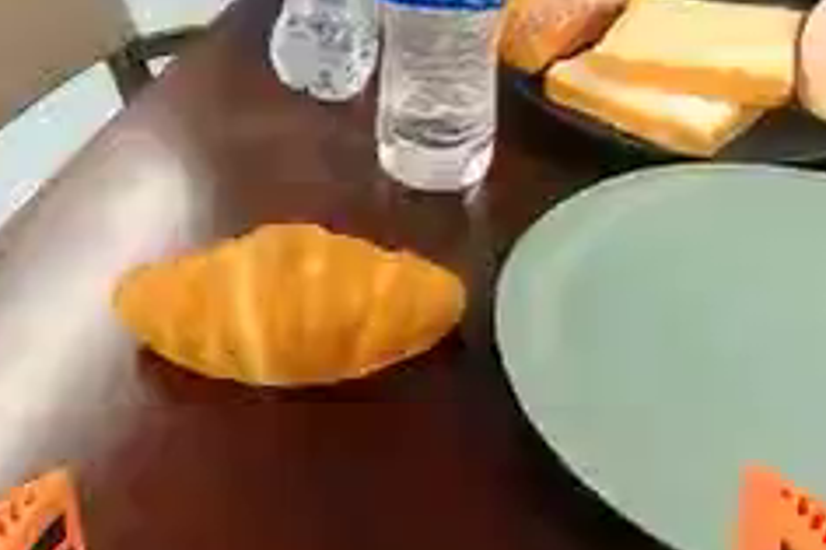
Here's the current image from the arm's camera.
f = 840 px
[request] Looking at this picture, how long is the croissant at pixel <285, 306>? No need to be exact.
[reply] 0.14 m
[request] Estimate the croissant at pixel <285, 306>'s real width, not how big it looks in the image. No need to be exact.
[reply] 0.06 m
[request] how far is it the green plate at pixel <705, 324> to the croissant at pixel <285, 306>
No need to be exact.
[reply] 0.18 m
